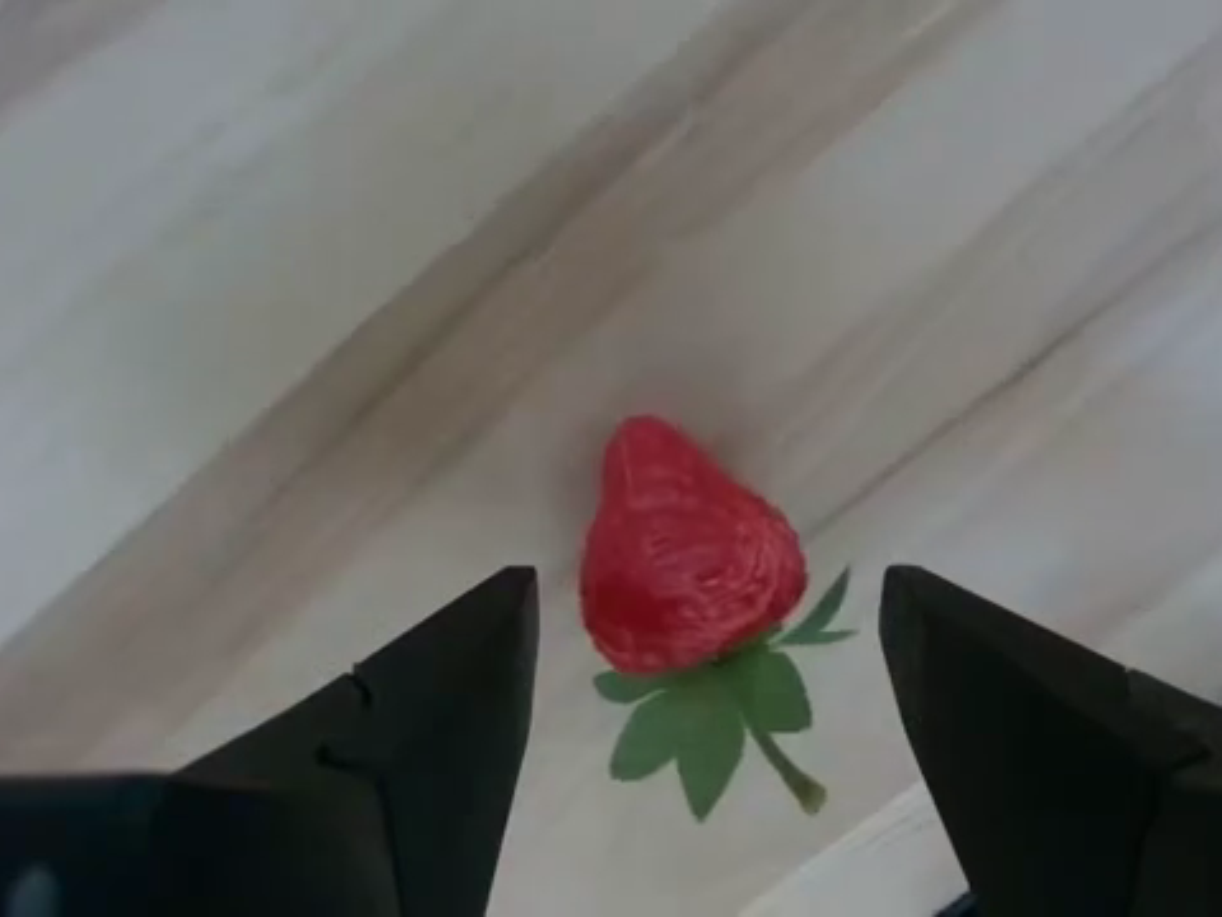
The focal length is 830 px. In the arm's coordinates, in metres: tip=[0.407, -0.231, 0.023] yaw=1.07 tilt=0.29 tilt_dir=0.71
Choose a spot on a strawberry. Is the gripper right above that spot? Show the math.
Strawberry: at (688, 561)
Where the gripper would land: (719, 609)
Offset right in the picture ≈ -0.005 m
Offset up in the picture ≈ 0.009 m
Picture right, in the arm's axes = (cos(yaw), sin(yaw)) = (cos(1.07), sin(1.07)) = (0.480, 0.877)
Picture up, in the arm's axes = (-sin(yaw), cos(yaw)) = (-0.877, 0.480)
Move = offset right × picture right + offset up × picture up = -0.005 × (0.480, 0.877) + 0.009 × (-0.877, 0.480) = (-0.010, 0.000) m
Target = tip + move = (0.407, -0.231) + (-0.010, 0.000) = (0.397, -0.231) m
Distance to move = √((-0.010)² + 0.000²) = 0.010 m
Lined up (within 0.02 m)? 0.010 < 0.02, so yes
